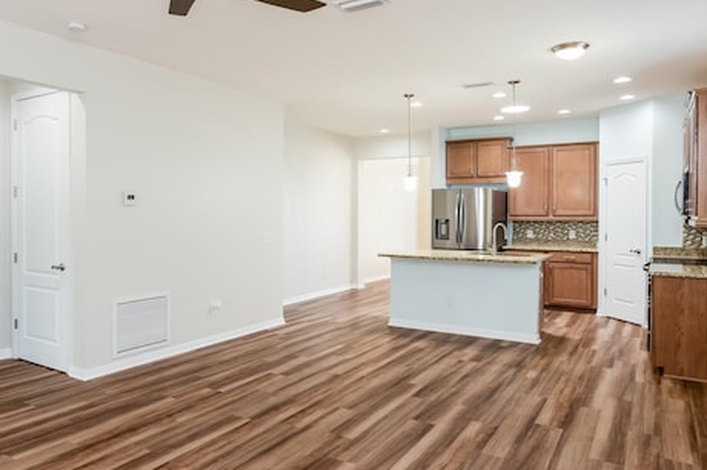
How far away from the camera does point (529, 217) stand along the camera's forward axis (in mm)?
8209

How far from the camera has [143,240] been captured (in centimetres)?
477

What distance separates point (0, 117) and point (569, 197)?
23.8ft

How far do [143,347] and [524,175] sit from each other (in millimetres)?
6000

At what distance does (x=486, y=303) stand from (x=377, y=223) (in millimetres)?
4600

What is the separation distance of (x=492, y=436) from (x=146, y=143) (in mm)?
3739

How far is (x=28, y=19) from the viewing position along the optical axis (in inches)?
137

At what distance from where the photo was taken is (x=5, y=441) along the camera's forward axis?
3.15 metres

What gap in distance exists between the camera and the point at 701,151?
455cm

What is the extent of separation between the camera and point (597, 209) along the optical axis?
7709 mm

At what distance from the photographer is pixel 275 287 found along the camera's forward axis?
6.58 metres

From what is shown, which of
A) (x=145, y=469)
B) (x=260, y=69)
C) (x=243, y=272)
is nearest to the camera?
(x=145, y=469)

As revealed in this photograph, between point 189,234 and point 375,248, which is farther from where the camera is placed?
point 375,248

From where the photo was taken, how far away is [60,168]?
14.5 ft

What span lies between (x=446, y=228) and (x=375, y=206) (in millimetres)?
2735

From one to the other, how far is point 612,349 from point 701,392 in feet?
4.14

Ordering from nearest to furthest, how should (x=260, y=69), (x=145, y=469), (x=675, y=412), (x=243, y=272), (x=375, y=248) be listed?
(x=145, y=469) → (x=675, y=412) → (x=260, y=69) → (x=243, y=272) → (x=375, y=248)

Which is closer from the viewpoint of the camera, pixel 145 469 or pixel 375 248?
pixel 145 469

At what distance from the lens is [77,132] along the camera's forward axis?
4283 millimetres

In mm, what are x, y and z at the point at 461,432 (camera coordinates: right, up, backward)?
(682, -1258, -3542)

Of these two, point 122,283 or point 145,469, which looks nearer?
point 145,469

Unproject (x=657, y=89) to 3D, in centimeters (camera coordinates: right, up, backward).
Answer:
(341, 166, -618)

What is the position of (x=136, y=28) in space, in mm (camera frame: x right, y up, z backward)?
(-1639, 1558, -3740)
